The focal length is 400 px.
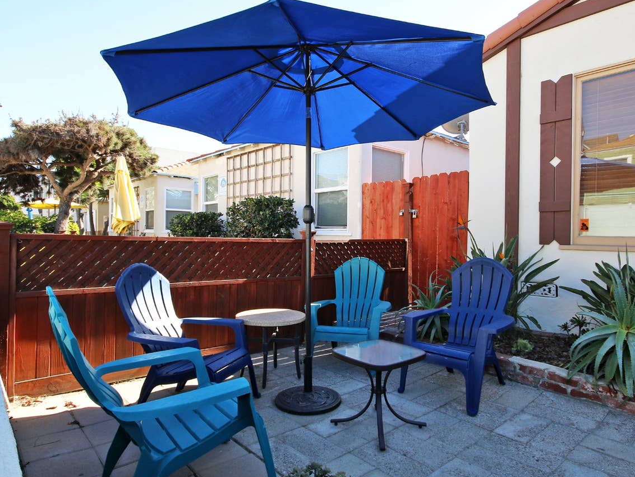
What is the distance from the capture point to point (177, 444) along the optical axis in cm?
173

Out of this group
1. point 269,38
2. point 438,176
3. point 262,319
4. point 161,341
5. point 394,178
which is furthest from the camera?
point 394,178

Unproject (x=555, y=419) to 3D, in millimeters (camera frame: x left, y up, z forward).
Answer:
(-1573, -1195, 2586)

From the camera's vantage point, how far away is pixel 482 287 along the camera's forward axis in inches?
131

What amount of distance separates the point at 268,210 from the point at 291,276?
3.45 meters

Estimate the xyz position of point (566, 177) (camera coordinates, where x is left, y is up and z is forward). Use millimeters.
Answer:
(-2406, 586, 3794)

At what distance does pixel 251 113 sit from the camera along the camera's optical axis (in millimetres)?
3327

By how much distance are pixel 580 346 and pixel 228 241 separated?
312 cm

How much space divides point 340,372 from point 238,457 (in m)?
1.53

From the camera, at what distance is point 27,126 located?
12.9 metres

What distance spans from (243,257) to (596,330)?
9.99 feet

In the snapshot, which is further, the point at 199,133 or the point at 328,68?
the point at 199,133

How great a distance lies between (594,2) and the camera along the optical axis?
3.70 metres

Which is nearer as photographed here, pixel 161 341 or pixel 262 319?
pixel 161 341

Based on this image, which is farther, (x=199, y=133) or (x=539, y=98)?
(x=539, y=98)

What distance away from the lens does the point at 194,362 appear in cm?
218

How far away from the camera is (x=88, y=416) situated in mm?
2713

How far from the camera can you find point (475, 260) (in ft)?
11.2

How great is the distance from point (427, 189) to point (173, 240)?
3.51 meters

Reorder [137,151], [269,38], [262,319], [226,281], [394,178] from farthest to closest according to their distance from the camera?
[137,151] → [394,178] → [226,281] → [262,319] → [269,38]

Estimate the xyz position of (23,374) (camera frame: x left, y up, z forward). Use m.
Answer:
(2.09, -0.97, 2.93)

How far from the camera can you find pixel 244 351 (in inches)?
112

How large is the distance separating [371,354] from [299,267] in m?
2.03
